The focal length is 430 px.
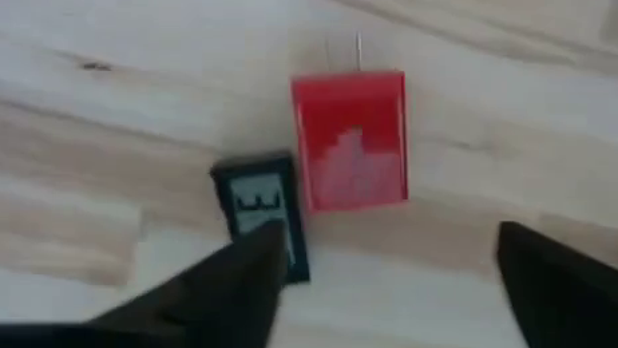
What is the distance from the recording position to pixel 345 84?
0.163 meters

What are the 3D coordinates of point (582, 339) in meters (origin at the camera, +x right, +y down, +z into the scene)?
(0.047, 0.028, 0.070)

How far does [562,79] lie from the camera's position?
200mm

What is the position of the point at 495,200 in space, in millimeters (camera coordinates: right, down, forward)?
(97, 14, 217)

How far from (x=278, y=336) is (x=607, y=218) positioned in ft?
0.625

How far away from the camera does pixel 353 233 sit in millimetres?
219

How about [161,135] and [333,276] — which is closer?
[161,135]

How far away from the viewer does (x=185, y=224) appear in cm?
21.5

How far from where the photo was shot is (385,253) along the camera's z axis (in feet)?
0.732

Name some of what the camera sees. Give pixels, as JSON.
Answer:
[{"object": "flat black rectangle", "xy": [261, 214]}]

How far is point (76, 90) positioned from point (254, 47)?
0.258 ft

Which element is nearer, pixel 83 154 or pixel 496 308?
pixel 83 154

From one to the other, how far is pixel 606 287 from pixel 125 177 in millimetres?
194

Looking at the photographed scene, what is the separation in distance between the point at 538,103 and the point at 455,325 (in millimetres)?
129

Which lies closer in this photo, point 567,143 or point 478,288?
point 567,143

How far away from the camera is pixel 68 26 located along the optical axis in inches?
7.41

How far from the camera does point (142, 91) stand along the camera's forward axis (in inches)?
7.74

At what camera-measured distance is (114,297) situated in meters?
0.224
